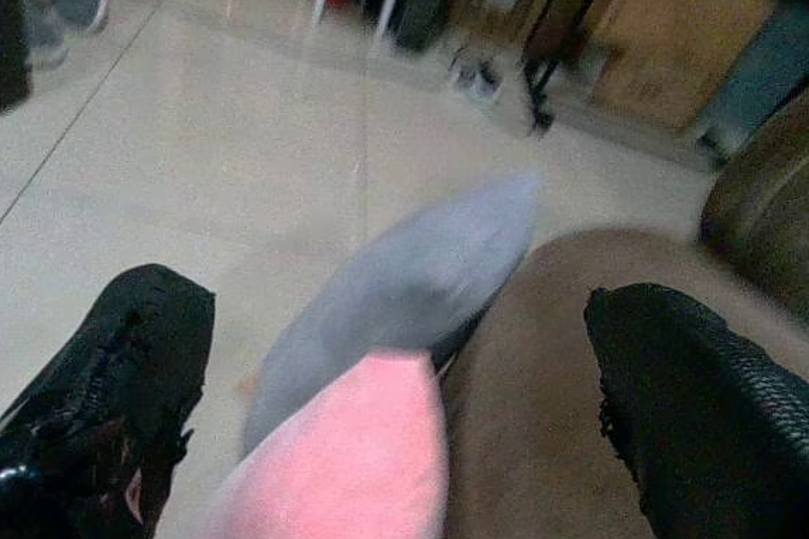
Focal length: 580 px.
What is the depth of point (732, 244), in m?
0.58
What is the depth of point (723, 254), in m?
0.59
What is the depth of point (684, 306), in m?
0.09
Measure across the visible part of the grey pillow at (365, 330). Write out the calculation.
Real size ≈ 40.8 cm
Endpoints: (245, 416), (535, 209)
Size in the image = √((535 − 245)² + (416 − 209)²) = 356 px
